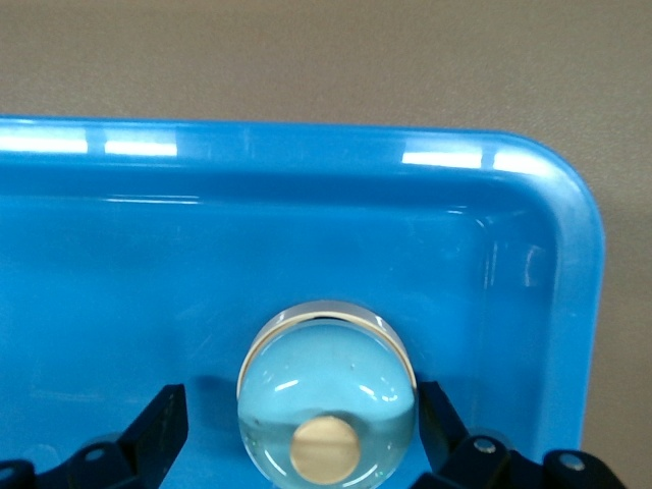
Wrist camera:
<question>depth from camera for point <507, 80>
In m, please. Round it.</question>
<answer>0.13 m.</answer>
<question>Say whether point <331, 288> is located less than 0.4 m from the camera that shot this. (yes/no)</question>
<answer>Yes.</answer>
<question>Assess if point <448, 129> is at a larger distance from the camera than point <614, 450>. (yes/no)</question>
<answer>No.</answer>
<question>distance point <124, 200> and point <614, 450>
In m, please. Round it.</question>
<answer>0.21 m.</answer>
